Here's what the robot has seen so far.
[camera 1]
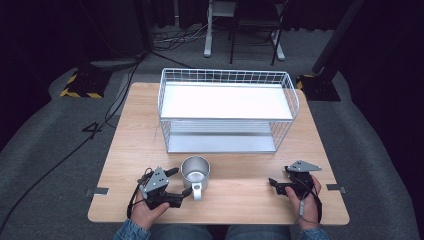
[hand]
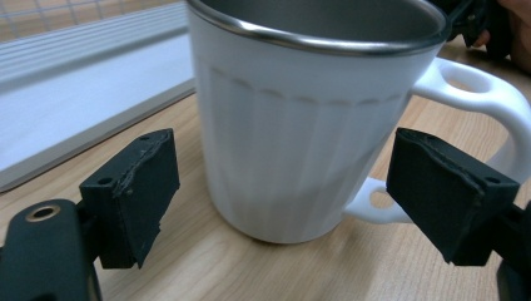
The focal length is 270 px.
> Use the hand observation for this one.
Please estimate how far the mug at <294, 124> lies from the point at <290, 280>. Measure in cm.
7.9 cm
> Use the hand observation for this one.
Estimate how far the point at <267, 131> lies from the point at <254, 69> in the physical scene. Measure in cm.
2.1 cm
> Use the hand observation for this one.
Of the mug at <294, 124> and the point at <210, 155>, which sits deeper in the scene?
The point at <210, 155>
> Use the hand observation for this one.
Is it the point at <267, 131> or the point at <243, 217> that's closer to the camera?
The point at <267, 131>
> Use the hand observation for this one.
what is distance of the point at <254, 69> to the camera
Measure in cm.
7.5 cm
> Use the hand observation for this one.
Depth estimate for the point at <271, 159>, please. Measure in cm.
9.6 cm
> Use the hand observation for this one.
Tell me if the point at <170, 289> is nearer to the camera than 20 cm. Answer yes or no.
Yes
